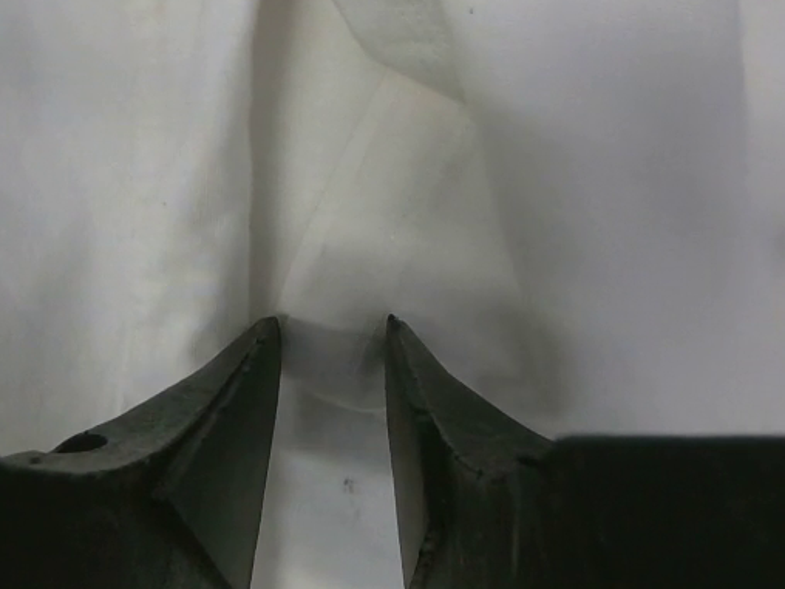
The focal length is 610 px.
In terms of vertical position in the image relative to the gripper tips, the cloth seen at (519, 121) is further up.
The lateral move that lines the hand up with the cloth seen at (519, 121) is 3.4 cm right.
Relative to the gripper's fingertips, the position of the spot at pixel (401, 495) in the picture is lower.
